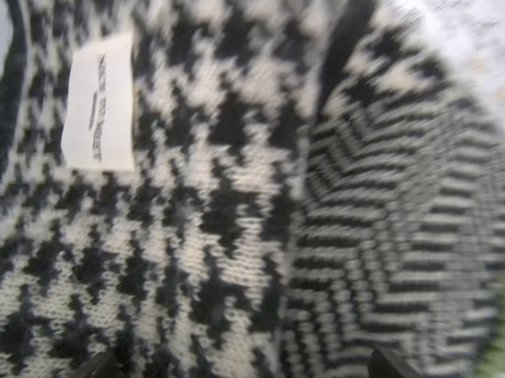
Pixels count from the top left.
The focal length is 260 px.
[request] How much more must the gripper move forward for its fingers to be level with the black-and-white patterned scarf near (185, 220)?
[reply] That'd be 1.2 cm.
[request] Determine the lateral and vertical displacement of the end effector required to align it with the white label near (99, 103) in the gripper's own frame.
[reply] 5.7 cm left and 7.7 cm up to line up with the white label near (99, 103).
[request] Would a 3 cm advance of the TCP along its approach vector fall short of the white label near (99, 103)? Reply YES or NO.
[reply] YES
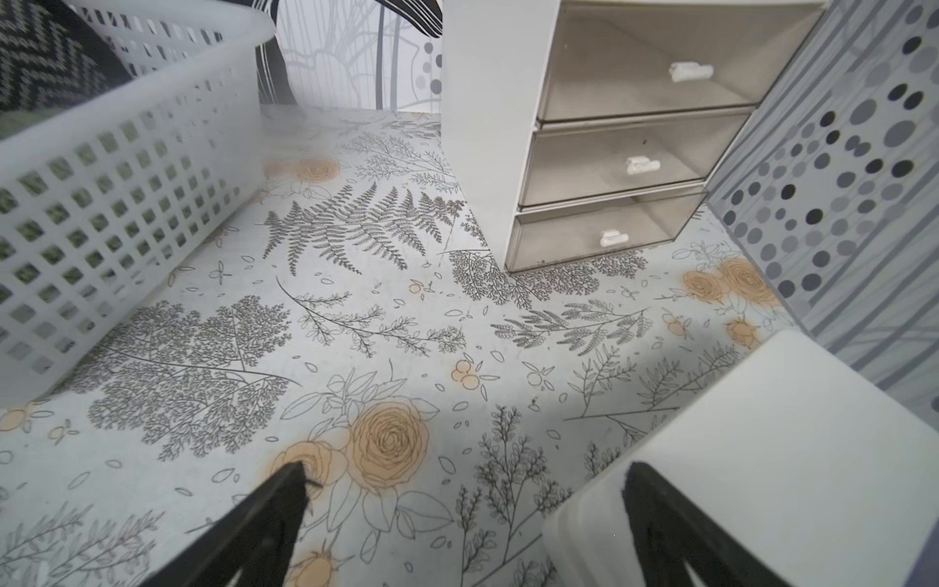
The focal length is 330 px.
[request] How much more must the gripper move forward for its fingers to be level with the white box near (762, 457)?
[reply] That'd be 2.1 cm.
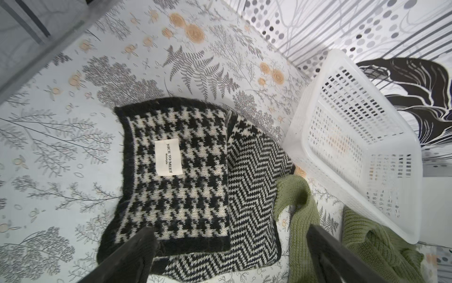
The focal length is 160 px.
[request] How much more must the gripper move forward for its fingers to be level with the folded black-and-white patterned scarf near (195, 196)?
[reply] That'd be 10.2 cm.
